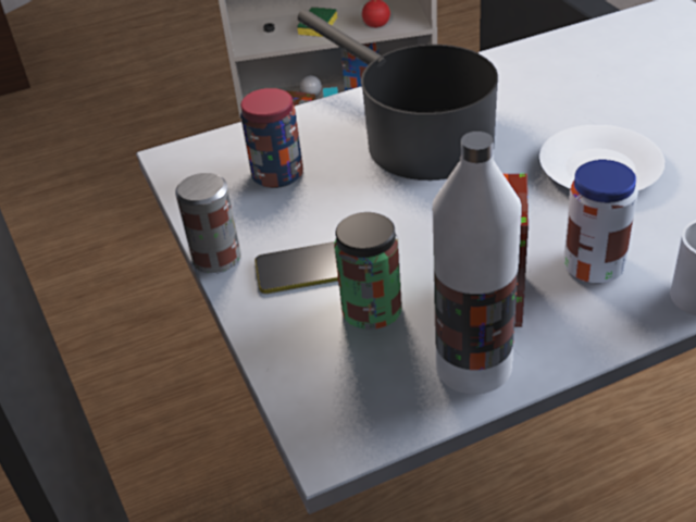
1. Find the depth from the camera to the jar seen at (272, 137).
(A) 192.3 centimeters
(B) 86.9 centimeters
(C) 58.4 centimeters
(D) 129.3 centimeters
(D)
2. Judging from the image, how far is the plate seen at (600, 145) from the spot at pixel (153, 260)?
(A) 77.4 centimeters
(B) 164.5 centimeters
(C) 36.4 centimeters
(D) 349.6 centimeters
(B)
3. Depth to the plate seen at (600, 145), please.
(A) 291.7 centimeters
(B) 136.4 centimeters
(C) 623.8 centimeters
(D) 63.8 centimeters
(B)
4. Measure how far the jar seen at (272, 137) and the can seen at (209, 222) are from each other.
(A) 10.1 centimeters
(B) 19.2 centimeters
(B)
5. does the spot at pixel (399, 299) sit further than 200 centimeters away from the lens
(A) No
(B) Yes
(A)
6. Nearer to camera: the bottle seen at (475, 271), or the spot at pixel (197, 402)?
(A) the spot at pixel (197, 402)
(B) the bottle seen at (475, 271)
(B)
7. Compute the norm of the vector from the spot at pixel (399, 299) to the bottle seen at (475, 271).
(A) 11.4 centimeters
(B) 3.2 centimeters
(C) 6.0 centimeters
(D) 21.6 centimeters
(D)
